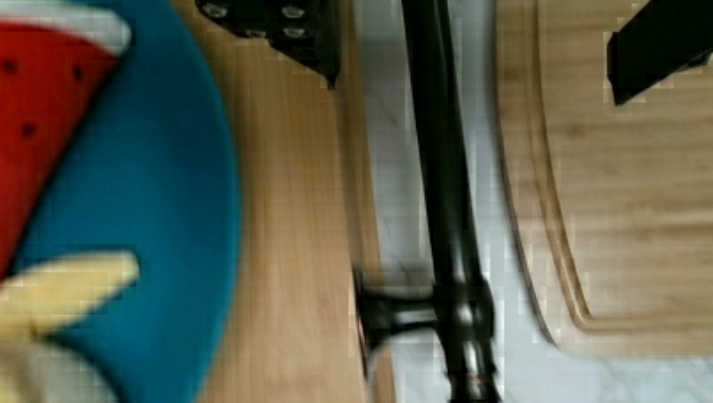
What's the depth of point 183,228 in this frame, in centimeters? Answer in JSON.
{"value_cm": 20.8}

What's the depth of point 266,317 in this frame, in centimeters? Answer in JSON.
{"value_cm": 20.8}

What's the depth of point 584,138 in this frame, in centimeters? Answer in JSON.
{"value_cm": 30.9}

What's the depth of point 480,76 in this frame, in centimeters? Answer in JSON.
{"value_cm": 33.6}

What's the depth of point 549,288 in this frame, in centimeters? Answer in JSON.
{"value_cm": 30.4}

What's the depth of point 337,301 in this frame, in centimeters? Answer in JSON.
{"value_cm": 20.6}

